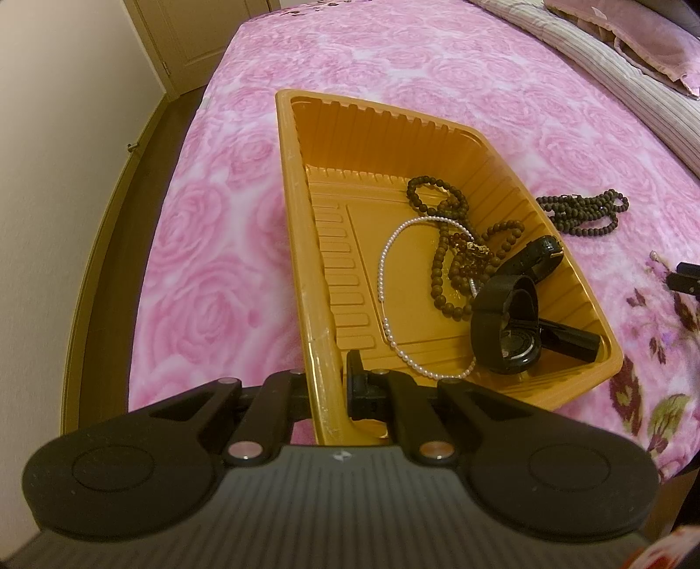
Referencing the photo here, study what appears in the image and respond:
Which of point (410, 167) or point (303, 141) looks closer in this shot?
point (303, 141)

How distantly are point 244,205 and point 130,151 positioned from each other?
1.637 metres

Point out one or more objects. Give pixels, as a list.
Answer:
- white pearl necklace (385, 280)
- black wristwatch (508, 324)

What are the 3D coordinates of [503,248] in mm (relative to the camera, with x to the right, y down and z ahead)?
(129, -23, 239)

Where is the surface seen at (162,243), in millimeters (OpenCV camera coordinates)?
(-198, -37, 316)

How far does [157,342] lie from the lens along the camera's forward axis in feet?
0.829

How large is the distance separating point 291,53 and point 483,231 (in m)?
0.591

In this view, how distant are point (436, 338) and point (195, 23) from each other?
2.295 m

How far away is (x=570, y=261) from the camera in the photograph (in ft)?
0.611

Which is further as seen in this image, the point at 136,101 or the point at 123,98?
the point at 136,101

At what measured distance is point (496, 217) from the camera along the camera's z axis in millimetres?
261

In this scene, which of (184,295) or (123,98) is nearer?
(184,295)

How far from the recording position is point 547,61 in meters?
0.512

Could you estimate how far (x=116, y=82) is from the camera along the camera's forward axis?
1.219 m

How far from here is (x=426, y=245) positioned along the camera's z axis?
10.09 inches

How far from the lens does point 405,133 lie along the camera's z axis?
28.1 cm

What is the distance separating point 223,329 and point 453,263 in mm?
192

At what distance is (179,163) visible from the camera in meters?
0.396
